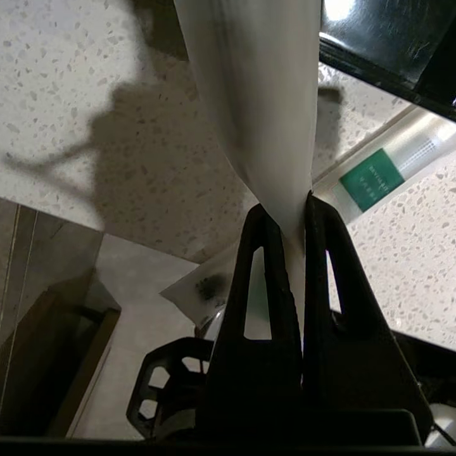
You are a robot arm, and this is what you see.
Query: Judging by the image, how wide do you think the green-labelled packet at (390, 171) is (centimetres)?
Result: around 2.8 centimetres
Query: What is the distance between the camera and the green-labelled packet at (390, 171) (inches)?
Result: around 8.7 inches
